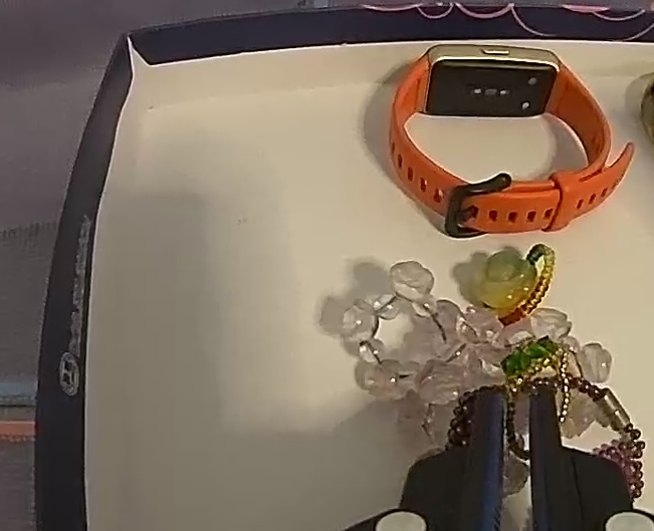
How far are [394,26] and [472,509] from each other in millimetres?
154

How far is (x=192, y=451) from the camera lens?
13.4 cm

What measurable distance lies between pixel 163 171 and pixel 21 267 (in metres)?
0.052

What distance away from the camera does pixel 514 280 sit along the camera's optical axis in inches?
5.64

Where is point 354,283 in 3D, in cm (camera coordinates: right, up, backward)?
(0.7, -0.5, -15.8)

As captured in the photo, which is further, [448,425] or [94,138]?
[94,138]

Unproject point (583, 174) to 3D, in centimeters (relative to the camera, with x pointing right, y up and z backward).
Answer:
(6.8, 2.5, -15.5)

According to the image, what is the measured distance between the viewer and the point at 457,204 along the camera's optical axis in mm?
155

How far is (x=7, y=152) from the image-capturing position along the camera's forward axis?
0.640 ft

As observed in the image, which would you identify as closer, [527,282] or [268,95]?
[527,282]

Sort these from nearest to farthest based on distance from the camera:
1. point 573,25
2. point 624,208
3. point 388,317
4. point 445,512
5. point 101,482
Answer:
point 445,512, point 101,482, point 388,317, point 624,208, point 573,25

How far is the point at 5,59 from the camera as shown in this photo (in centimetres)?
23.3

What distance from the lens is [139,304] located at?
15.6 centimetres

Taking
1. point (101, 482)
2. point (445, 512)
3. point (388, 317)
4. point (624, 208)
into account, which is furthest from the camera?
point (624, 208)

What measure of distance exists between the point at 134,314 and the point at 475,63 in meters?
0.121

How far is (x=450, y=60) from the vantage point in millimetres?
176

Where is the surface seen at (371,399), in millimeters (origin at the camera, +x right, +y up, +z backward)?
(9, -30, -139)

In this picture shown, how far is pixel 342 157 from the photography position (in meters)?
0.183

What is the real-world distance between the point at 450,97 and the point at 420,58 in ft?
0.054

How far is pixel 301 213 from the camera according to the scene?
17.1 centimetres

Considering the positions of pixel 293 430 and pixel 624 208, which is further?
pixel 624 208

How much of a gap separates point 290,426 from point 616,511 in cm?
7.7

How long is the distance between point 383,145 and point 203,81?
64mm
